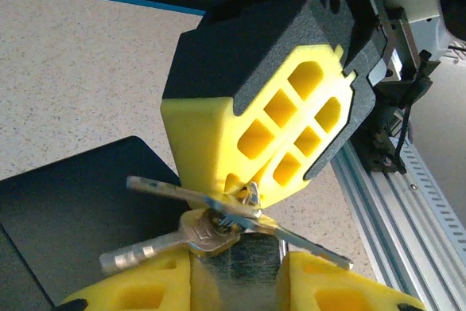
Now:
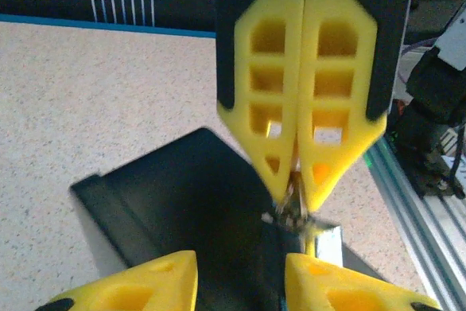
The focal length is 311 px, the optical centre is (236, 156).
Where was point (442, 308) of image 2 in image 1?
[379, 268]
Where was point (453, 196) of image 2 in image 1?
[396, 173]
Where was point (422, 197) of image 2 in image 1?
[369, 172]
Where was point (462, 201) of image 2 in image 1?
[403, 177]
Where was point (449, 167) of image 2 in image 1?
[394, 146]
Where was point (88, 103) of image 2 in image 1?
[43, 65]
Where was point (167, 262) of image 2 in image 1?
on the gripper
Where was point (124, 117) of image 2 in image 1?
[82, 82]
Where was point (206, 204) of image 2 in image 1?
moved
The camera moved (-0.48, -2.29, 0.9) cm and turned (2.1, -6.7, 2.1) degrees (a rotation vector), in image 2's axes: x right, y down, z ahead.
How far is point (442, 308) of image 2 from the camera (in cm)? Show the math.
Match in image 1: (379, 268)
Lens distortion: small
Without the rotation = (379, 268) rotated by (-2.1, 6.7, -2.1) degrees = (433, 282)
Shift in y = 282 - 308 = -26 px
Pixels from centre = 282 - 156 = 126 px
Depth = (focal length * move down - pixels from centre * move ahead) / shift = (311 * (-2.29) - 126 * 0.9) / (-26) = (-712.19 - 113.4) / (-26) = -825.59 / (-26) = 31.8 cm
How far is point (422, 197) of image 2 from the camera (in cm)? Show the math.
Match in image 1: (369, 172)
Lens distortion: small
Without the rotation = (369, 172) rotated by (-2.1, 6.7, -2.1) degrees = (416, 179)
Shift in y = 179 - 197 = -18 px
Pixels from centre = 179 - 156 = 23 px
Depth = (focal length * move down - pixels from centre * move ahead) / shift = (311 * (-2.29) - 23 * 0.9) / (-18) = (-712.19 - 20.7) / (-18) = -732.89 / (-18) = 40.7 cm
